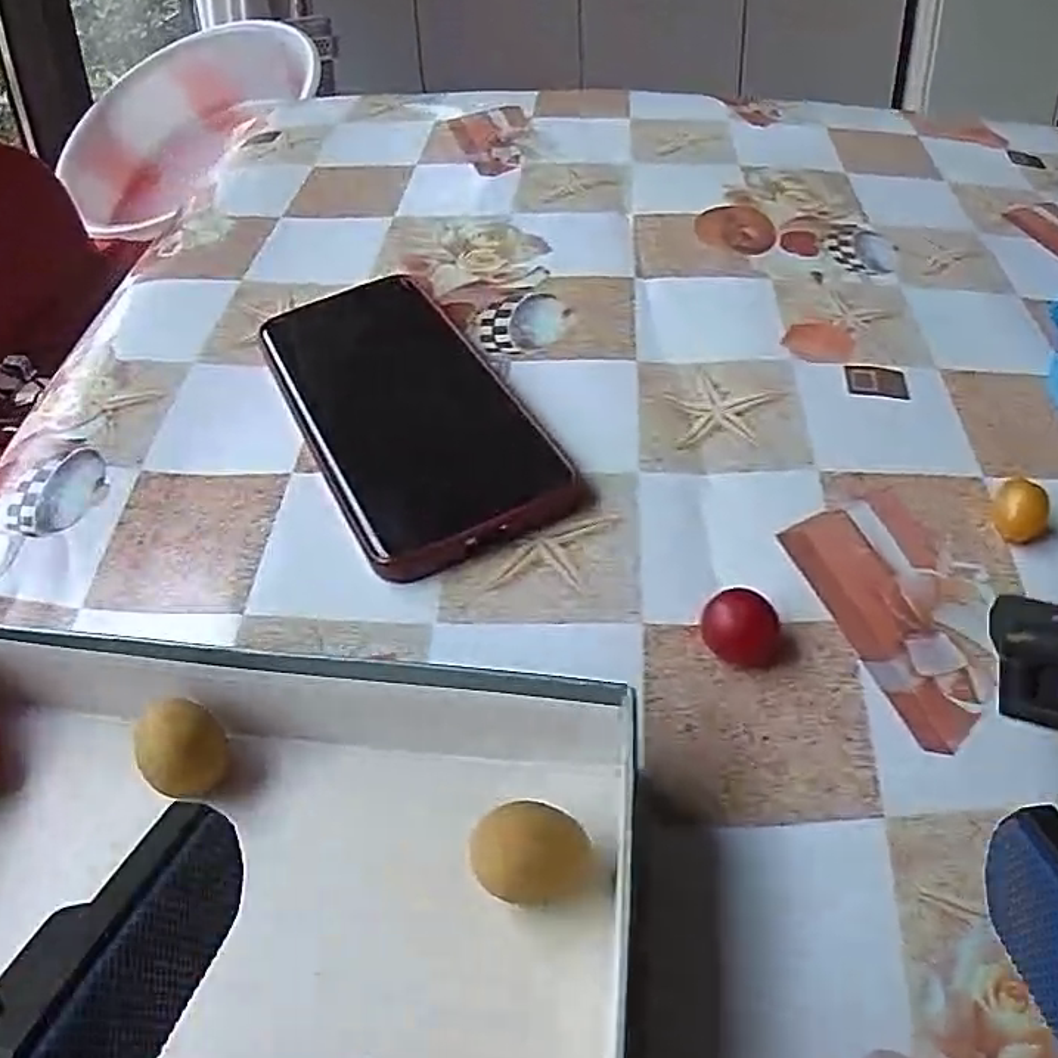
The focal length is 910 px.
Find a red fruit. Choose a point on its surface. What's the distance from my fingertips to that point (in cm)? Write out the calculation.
Where the fingertips would meet: pixel (611, 787), depth ≈ 13.1 cm
Red fruit: pixel (740, 626), depth ≈ 25.4 cm
Ahead = object depth − fingertip depth = 25.4 − 13.1 = 12.3 cm
Right of the fingertips ≈ 3.6 cm
Down from the fingertips ≈ -1.3 cm
Total distance = √(ahead² + right² + down²) = √(12.3² + 3.6² + (-1.3)²) = 12.9 cm
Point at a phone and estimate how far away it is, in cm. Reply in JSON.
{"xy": [419, 422], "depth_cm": 32.2}
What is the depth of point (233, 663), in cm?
22.1
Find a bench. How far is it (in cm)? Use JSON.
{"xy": [751, 366], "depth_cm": 36.0}
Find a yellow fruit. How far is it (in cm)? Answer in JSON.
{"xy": [1018, 509], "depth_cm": 28.7}
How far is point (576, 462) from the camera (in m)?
0.321
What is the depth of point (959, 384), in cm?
35.6
